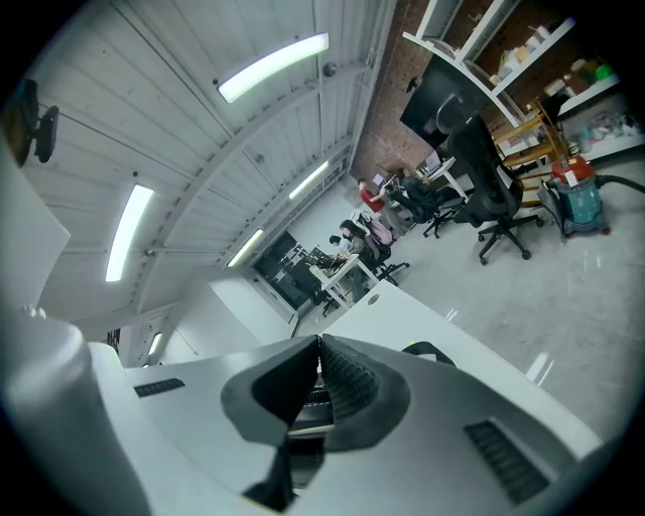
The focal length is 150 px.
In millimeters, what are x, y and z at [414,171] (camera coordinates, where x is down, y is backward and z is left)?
(-1966, -2717, -2039)

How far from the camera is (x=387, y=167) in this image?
130.16 inches

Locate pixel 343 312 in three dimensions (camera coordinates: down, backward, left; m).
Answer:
(0.960, -2.807, -0.430)

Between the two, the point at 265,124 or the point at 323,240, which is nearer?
the point at 265,124

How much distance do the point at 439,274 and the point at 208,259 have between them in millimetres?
4335

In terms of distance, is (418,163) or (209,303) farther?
(209,303)

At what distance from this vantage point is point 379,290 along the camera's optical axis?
1.917 feet

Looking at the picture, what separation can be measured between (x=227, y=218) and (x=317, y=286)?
7.988 feet

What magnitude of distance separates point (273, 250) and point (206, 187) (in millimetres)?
3272

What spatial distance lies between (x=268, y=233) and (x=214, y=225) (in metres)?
1.87

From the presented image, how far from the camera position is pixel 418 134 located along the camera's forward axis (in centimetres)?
162.8

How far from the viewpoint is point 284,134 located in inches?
79.71

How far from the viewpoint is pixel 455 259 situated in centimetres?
136.2

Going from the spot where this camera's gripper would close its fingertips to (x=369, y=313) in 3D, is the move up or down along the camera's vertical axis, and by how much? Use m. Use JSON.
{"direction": "down", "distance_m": 0.128}

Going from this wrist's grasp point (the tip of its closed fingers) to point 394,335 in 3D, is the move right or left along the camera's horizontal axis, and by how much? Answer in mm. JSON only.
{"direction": "right", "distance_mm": 188}

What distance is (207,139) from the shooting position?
120.1 cm

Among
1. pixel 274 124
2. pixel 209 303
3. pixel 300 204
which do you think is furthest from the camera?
pixel 300 204

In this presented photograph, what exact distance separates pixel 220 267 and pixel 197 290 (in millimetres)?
911

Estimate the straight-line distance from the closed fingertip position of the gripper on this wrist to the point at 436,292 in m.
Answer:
1.68

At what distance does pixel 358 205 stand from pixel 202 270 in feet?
15.35

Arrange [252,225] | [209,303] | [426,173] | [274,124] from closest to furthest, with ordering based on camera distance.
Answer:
[274,124], [426,173], [209,303], [252,225]

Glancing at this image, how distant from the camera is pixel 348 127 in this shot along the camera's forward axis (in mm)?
3004

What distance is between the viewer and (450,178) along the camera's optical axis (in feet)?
5.17

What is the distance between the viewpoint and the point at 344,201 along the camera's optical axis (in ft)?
15.03

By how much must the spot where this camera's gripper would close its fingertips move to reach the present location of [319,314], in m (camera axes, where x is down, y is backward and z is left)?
(1.270, -3.626, 0.006)

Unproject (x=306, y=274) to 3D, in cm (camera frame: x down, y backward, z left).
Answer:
(38.2, -475.7, 42.8)

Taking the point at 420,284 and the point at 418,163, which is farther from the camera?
the point at 418,163
